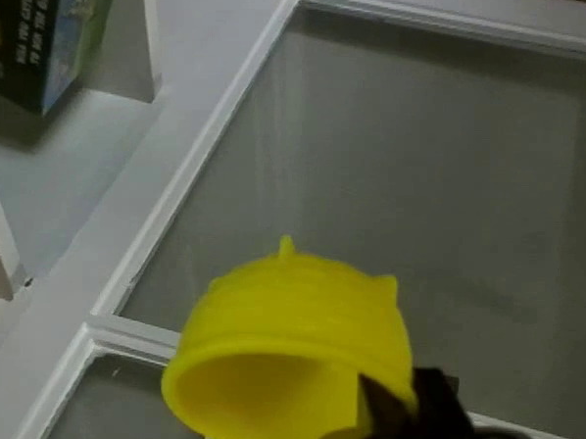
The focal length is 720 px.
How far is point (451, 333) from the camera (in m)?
0.61
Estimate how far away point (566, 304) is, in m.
0.63
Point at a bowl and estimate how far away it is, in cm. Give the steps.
Position in the image: (294, 307)
Opposite edges: (189, 315), (416, 402)
Apparent size = √((416 − 189)² + (402 − 315)²) = 243 px
Actual size ≈ 5.2 cm
Distance from the camera = focal length × actual size ÷ apparent size = 720 × 5.2 ÷ 243 = 15.4 cm
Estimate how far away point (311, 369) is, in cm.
18.9
